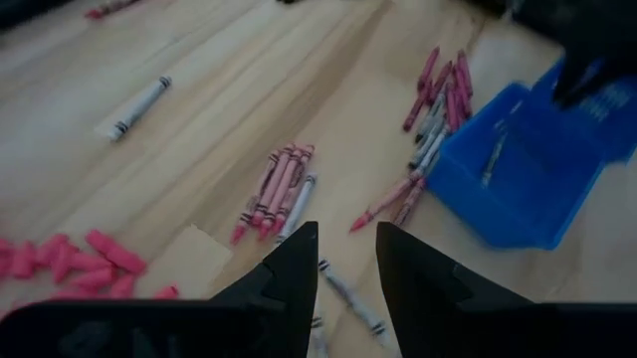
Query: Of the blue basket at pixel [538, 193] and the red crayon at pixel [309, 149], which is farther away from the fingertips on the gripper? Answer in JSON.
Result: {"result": "blue basket"}
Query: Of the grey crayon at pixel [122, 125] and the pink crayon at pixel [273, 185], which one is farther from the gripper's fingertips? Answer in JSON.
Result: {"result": "grey crayon"}
